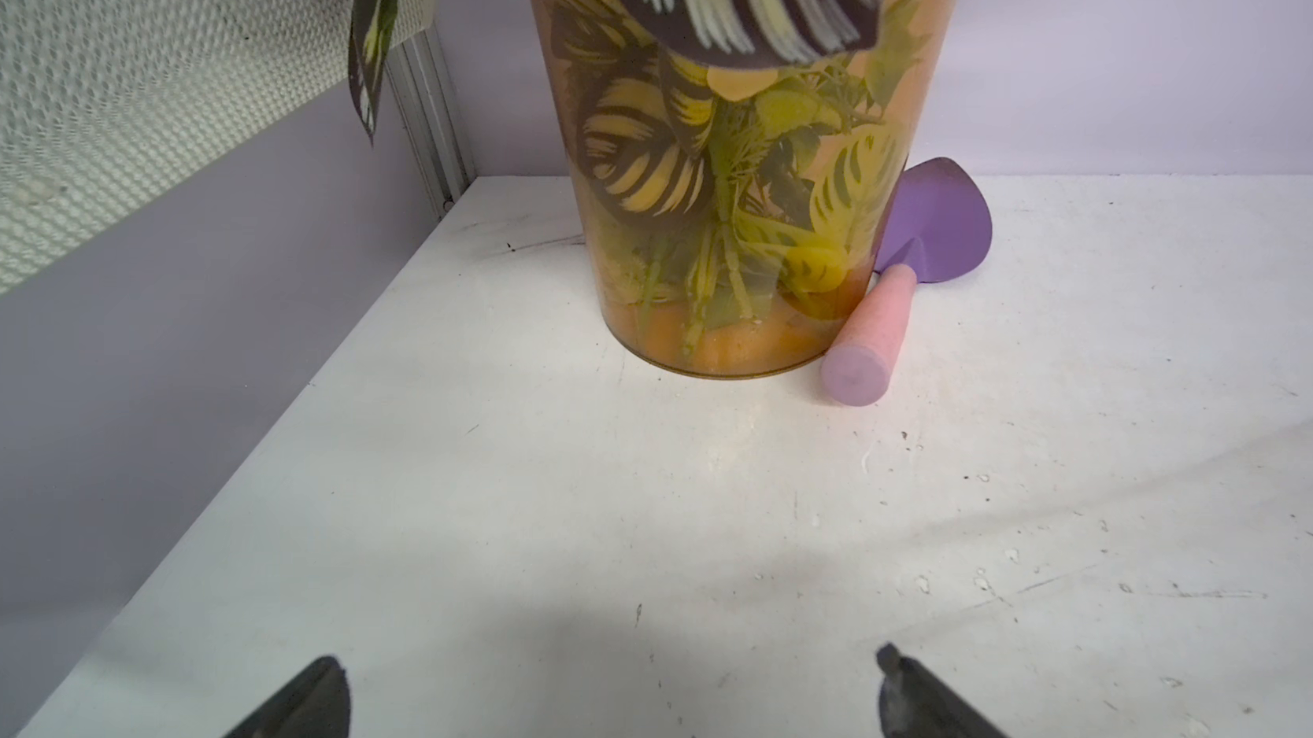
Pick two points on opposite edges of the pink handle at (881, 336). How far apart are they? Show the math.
Actual size ~ 2.5 cm
Edge pixels: (844, 324), (902, 344)
Apparent size = sqrt((902 - 844)**2 + (344 - 324)**2) = 61 px
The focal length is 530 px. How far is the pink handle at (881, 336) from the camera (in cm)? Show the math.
Depth = focal length * actual size / apparent size = 530 * 2.5 / 61 = 21.7 cm
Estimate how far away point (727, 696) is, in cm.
16.6
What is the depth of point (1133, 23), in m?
0.309
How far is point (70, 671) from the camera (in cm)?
20.1
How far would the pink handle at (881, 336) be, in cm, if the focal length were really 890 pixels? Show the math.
Depth = focal length * actual size / apparent size = 890 * 2.5 / 61 = 36.5 cm
